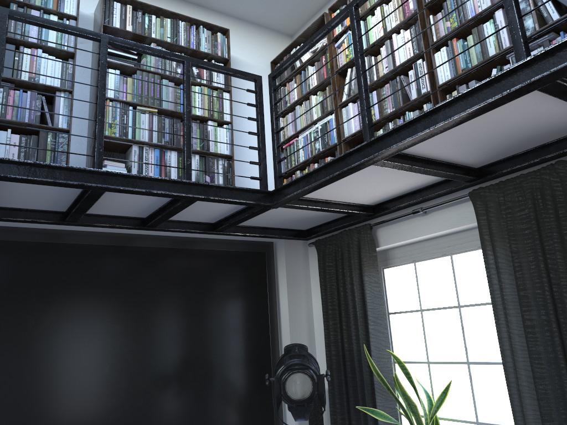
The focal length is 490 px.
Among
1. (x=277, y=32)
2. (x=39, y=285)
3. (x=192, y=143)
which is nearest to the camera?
(x=39, y=285)

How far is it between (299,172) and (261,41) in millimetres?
1458

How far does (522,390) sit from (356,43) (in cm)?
197

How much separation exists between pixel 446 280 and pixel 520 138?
1178 millimetres

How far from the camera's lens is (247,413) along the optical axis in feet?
12.3

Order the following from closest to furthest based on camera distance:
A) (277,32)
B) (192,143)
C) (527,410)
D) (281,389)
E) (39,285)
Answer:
1. (527,410)
2. (281,389)
3. (39,285)
4. (192,143)
5. (277,32)

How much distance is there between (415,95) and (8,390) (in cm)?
310

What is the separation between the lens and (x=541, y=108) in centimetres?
213

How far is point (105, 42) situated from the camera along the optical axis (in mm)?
2806

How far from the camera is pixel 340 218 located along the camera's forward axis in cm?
394

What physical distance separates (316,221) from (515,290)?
171cm

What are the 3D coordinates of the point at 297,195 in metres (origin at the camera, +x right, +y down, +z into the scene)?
(0.08, 0.02, 2.94)

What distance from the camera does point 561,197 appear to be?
96.6 inches

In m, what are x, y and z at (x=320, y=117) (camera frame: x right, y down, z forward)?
(0.30, -0.60, 3.91)

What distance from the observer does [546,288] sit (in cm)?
243

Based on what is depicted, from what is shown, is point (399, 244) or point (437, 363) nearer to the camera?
point (437, 363)

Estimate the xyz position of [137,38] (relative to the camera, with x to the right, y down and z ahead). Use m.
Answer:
(-1.10, -1.17, 3.71)

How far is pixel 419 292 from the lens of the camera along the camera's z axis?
3418 mm

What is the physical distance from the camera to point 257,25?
4.75 metres

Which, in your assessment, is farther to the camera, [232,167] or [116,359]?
[232,167]

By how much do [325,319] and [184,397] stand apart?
119 centimetres

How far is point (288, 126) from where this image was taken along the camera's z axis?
435 centimetres

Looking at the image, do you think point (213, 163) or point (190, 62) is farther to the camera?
point (213, 163)
